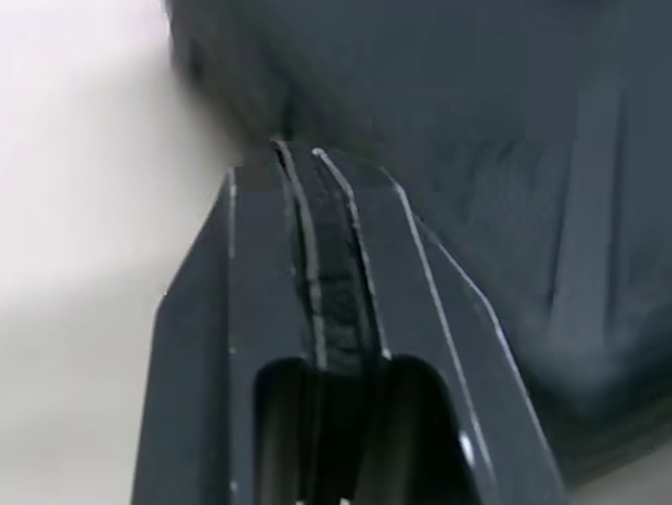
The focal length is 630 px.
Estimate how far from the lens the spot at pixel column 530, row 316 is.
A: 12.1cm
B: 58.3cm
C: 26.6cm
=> A: 12.1cm
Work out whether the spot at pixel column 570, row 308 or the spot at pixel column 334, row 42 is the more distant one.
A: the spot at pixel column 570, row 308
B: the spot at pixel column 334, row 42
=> B: the spot at pixel column 334, row 42
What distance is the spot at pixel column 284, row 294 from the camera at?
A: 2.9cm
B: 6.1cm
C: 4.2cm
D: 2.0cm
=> B: 6.1cm
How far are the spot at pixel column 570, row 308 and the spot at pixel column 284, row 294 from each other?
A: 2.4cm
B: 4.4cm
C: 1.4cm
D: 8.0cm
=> D: 8.0cm
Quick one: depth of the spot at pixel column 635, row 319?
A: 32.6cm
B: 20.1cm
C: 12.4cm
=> C: 12.4cm
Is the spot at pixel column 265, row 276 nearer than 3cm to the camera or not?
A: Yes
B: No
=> B: No
